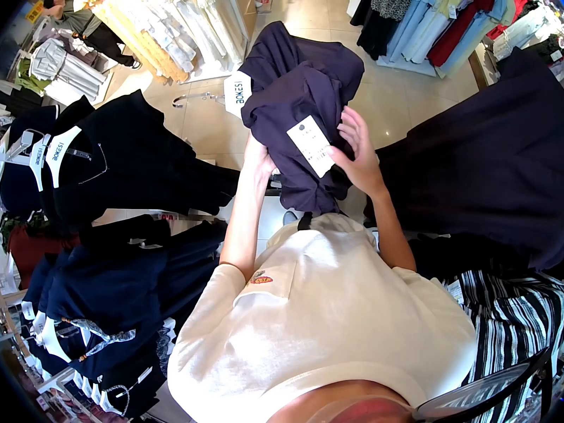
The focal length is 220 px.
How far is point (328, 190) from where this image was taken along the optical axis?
1.450ft

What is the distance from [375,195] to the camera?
0.329 metres

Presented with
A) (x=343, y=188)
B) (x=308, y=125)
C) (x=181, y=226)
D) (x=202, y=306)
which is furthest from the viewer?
(x=181, y=226)

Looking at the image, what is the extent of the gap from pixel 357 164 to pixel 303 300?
0.217m

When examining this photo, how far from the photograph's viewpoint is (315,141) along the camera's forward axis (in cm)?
32.6

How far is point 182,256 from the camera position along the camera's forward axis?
31.56 inches

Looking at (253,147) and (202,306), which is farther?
(253,147)

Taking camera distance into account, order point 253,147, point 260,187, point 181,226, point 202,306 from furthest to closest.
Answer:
point 181,226 > point 260,187 > point 253,147 > point 202,306

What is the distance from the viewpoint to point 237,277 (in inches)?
14.66

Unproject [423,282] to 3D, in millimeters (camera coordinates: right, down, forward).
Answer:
(228, 121, 285)

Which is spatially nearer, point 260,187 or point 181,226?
point 260,187

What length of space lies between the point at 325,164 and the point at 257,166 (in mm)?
114

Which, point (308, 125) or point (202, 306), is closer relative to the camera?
point (202, 306)

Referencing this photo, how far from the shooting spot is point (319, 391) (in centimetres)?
14.6

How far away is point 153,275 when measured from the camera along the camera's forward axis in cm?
62.7

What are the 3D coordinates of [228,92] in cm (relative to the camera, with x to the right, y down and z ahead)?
(-10.1, -21.5, 34.5)

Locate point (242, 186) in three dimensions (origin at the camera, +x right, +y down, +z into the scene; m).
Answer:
(-0.070, -0.043, 0.377)

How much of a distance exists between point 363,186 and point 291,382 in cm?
29.3

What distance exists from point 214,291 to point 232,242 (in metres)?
0.106

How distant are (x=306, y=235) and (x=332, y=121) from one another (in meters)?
0.219

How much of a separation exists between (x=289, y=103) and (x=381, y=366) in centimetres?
34.6

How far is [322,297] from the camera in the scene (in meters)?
0.274

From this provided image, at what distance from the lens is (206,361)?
0.617 feet
